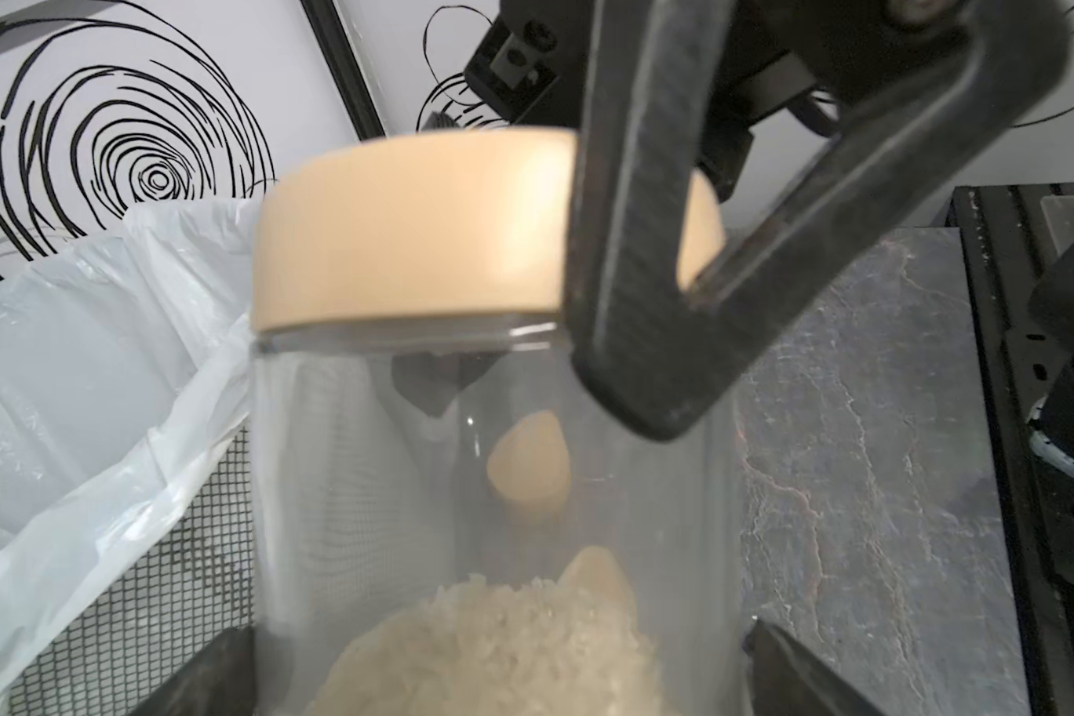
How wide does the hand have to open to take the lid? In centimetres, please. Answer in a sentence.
Measured across, the lid comes to 1.9 cm.
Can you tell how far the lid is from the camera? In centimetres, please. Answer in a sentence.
From where the picture was taken, the lid is about 5.9 cm away.
